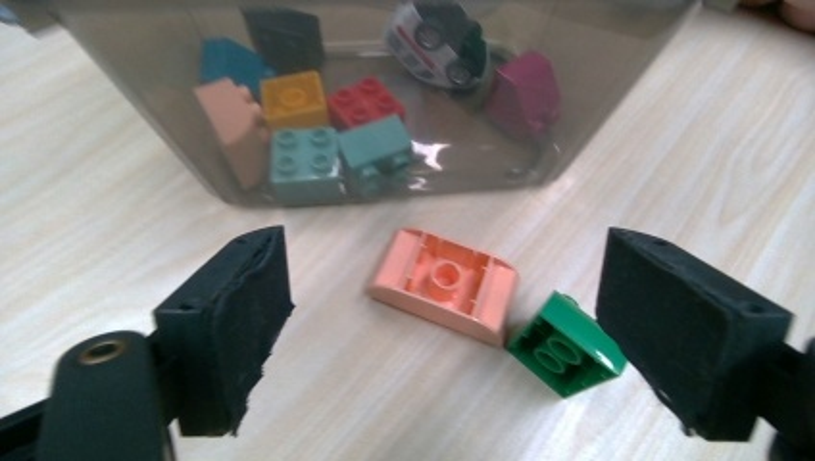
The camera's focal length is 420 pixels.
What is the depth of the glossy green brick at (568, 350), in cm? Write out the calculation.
Physical size ~ 3.1 cm
Opposite edges: (533, 319), (601, 381)
Size in pixels = sqrt((601 - 533)**2 + (381 - 319)**2) = 92 px
Depth = focal length * physical size / size in pixels = 420 * 3.1 / 92 = 14.2 cm
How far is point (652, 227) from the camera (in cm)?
22.0
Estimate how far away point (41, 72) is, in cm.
26.4
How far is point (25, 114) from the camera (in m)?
0.245
